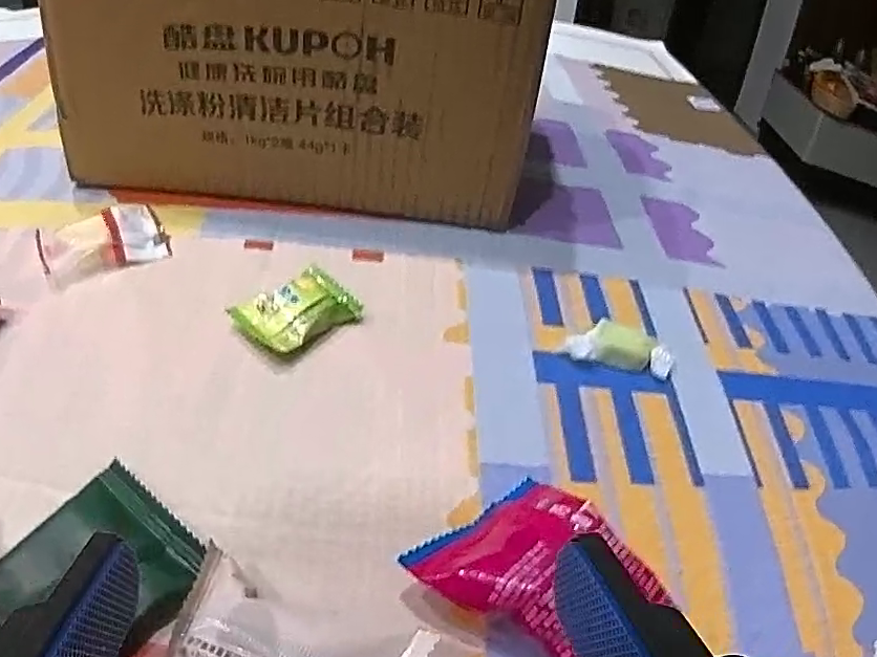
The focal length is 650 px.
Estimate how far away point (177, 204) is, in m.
0.316
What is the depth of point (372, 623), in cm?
17.5
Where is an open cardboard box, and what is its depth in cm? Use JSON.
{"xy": [296, 60], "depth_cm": 25.6}
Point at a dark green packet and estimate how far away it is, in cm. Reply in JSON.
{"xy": [54, 541], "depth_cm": 17.6}
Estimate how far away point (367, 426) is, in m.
0.225
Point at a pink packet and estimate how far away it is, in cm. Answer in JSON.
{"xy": [506, 557], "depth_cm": 16.3}
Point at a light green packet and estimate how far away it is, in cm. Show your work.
Location: (296, 311)
Edge pixels: (246, 340), (347, 288)
Span in pixels = √((347 − 246)² + (340 − 288)²) = 114 px
Actual span ≈ 4.6 cm
Distance from the camera = focal length × actual span / span in pixels = 650 × 4.6 / 114 = 26.2 cm
